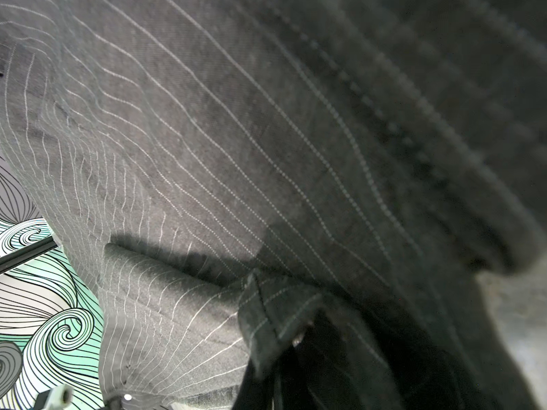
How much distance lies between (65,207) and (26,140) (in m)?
0.085

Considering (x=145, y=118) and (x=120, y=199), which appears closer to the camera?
(x=145, y=118)

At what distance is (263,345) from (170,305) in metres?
0.083

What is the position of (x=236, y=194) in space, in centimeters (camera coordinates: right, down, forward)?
(-1.3, -0.3, 8.0)

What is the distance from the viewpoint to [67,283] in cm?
73.1

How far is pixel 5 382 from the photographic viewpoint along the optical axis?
58.1 centimetres

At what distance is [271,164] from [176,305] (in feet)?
0.346

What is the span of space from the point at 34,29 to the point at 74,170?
0.100 meters

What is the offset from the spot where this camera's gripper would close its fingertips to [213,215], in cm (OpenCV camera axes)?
(-2.3, -4.5, 0.0)

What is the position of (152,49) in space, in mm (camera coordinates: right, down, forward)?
(-36, -44, 69)

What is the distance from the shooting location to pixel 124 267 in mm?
164

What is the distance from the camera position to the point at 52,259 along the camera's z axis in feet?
2.436

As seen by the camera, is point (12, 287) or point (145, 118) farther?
point (12, 287)

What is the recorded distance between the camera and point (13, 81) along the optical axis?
161 mm

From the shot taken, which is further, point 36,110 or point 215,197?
point 36,110

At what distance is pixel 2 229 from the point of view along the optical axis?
609 mm

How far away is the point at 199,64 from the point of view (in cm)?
6.2

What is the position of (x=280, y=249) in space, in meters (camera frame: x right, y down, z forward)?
(0.003, 0.015, 0.083)

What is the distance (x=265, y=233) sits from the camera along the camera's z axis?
84mm

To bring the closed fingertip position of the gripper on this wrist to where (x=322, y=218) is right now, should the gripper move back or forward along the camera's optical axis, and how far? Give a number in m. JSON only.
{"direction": "back", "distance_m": 0.030}

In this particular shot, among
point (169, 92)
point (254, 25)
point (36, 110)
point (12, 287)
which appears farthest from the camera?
point (12, 287)

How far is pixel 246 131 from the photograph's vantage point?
0.064 m

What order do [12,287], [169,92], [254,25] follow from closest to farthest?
[254,25], [169,92], [12,287]

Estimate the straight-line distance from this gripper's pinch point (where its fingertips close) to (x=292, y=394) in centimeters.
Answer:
3.2

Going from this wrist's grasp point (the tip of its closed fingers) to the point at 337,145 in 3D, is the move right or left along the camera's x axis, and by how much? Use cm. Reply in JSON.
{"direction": "right", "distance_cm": 1.7}

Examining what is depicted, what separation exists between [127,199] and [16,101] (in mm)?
127

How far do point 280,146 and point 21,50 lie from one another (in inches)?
7.61
